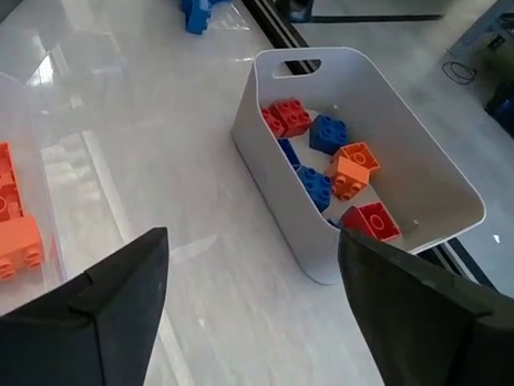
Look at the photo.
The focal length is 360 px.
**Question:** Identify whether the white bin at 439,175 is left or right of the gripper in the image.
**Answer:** right

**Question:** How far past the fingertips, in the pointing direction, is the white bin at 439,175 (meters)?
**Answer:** roughly 0.196 m

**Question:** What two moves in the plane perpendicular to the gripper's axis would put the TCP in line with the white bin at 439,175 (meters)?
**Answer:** 0.180 m right and 0.044 m down

